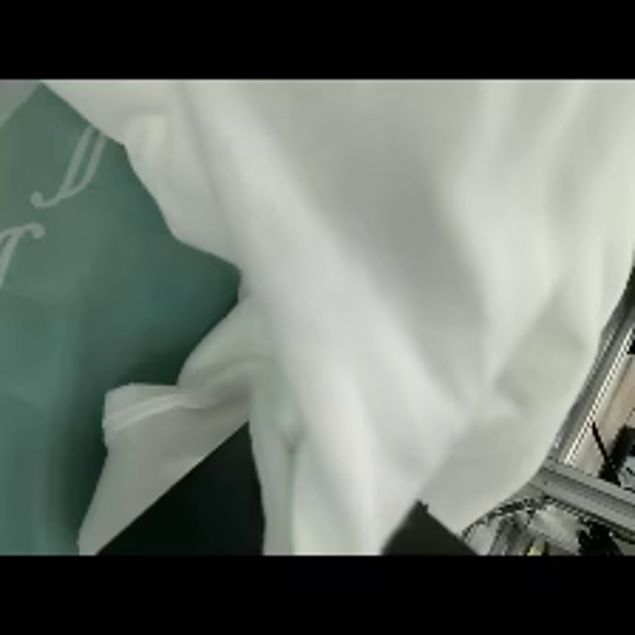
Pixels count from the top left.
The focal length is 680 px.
### Tell me: the point at (43, 452) or the point at (605, 531), which is nearer the camera?
A) the point at (43, 452)
B) the point at (605, 531)
A

### I need the actual distance from the point at (24, 310) to the point at (106, 245), not the on-screen one.
1.0 in

### Can you tell how far the point at (24, 310) is from the camera?
A) 50.1 in
B) 6.2 in
C) 25.0 in
D) 12.5 in
B

### How far does the camera sit from the point at (613, 537)?
A) 14.6 in
B) 26.2 in
C) 4.5 in
D) 8.1 in
A

### Estimate depth: the point at (106, 245).
A) 12.6 in
B) 23.8 in
C) 6.6 in
C

